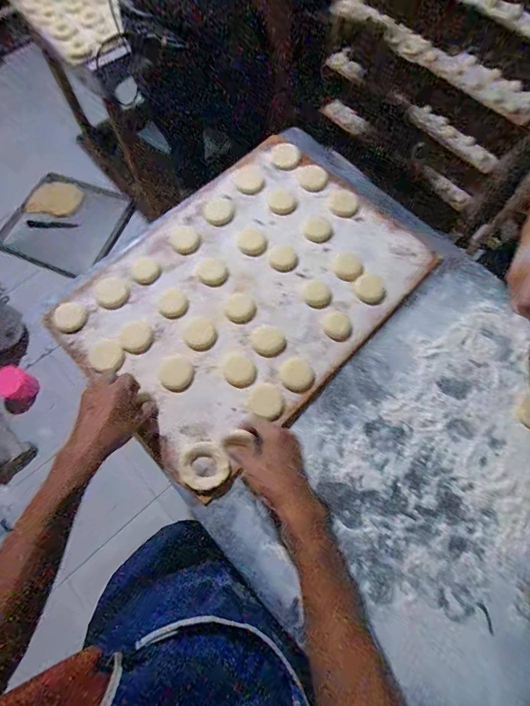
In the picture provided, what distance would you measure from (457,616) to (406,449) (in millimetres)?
212

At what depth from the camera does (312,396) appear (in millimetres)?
541

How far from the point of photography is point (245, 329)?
575 millimetres

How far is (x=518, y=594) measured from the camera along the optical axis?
45.3 centimetres

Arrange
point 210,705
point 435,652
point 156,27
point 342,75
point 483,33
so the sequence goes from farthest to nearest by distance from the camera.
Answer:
point 342,75, point 483,33, point 156,27, point 435,652, point 210,705

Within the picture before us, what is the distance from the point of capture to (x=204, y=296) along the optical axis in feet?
1.947

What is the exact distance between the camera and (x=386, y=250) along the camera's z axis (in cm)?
62.1

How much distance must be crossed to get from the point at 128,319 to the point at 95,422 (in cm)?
20.1

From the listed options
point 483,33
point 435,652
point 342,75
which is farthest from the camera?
point 342,75

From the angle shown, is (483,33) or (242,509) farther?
(483,33)

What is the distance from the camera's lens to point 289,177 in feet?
2.211

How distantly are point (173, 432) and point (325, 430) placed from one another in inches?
8.96

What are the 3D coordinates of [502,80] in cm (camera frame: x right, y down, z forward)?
(83.7, -96.2, 123.1)

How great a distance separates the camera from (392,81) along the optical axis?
1.394 m

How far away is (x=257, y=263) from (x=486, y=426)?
44.9 cm

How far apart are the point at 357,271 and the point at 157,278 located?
0.349 metres

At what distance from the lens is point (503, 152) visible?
129.7 cm

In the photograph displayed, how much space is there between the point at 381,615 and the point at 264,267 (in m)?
0.540

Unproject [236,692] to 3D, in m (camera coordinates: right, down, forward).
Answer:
(-0.030, 0.361, 0.371)

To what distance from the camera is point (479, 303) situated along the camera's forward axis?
23.44 inches

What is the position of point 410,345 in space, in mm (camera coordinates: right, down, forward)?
(236, -13, 568)

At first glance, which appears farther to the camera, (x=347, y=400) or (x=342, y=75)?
(x=342, y=75)

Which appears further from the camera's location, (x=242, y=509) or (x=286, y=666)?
(x=242, y=509)
